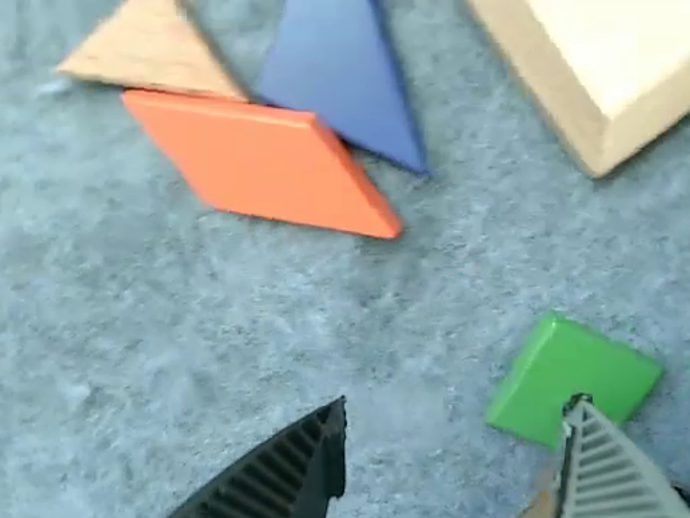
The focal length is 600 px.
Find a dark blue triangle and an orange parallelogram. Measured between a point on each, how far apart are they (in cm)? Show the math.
Dark blue triangle: at (330, 66), depth ≈ 13.9 cm
Orange parallelogram: at (262, 160), depth ≈ 14.2 cm
Difference across the image ≈ 2.6 cm
Depth difference = 14.2 - 13.9 = 0.3 cm
Straight-line distance = sqrt(difference across the image^2 + depth difference^2) = sqrt(2.6^2 + 0.3^2) = 2.6 cm
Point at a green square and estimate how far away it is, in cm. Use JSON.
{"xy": [563, 361], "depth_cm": 16.0}
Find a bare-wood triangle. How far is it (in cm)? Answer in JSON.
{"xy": [148, 46], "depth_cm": 14.0}
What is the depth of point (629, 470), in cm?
9.8
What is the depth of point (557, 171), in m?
0.151
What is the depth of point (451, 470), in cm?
18.2
